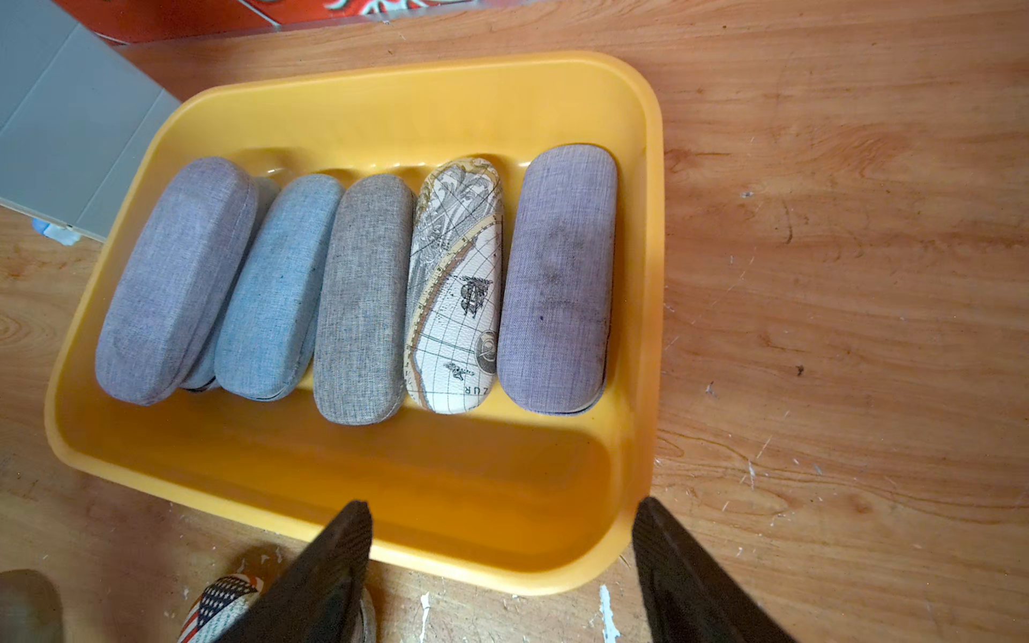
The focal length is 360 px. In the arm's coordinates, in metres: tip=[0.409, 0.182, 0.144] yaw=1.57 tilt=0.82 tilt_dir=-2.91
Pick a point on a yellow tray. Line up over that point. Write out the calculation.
Yellow tray: pixel (501, 494)
Spot straight below the gripper: (557, 482)
Gap right in the image ≈ -0.032 m
Gap up in the image ≈ -0.007 m
Image right, in the arm's axes = (cos(yaw), sin(yaw)) = (cos(1.57), sin(1.57)) = (0.001, 1.000)
Image up, in the arm's axes = (-sin(yaw), cos(yaw)) = (-1.000, 0.001)
Move = gap right * image right + gap up * image up = -0.032 * (0.001, 1.000) + (-0.007) * (-1.000, 0.001) = (0.007, -0.032) m
Target = tip + move = (0.409, 0.182) + (0.007, -0.032) = (0.416, 0.150) m
Distance to move = sqrt(0.007^2 + (-0.032)^2) = 0.033 m
Lined up before the move (within 0.02 m)? 0.033 >= 0.02, so no
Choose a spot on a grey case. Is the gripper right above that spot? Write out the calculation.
Grey case: pixel (555, 320)
Spot straight below the gripper: (557, 482)
Gap right in the image ≈ 0.006 m
Gap up in the image ≈ 0.079 m
Image right, in the arm's axes = (cos(yaw), sin(yaw)) = (cos(1.57), sin(1.57)) = (0.001, 1.000)
Image up, in the arm's axes = (-sin(yaw), cos(yaw)) = (-1.000, 0.001)
Move = gap right * image right + gap up * image up = 0.006 * (0.001, 1.000) + 0.079 * (-1.000, 0.001) = (-0.079, 0.006) m
Target = tip + move = (0.409, 0.182) + (-0.079, 0.006) = (0.330, 0.188) m
Distance to move = sqrt((-0.079)^2 + 0.006^2) = 0.079 m
Lined up (within 0.02 m)? 0.079 >= 0.02, so no
